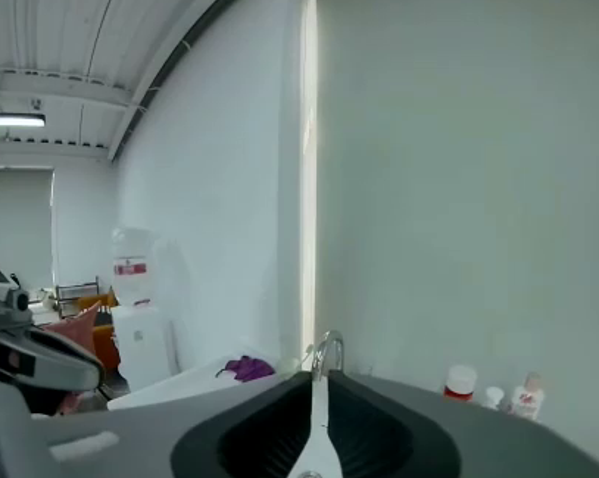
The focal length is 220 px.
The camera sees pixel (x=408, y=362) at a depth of 58.7 cm.
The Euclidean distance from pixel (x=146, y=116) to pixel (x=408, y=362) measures 296.5 cm.
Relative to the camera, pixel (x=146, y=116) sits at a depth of 200.9 cm.
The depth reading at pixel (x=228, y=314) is 91.3 cm.
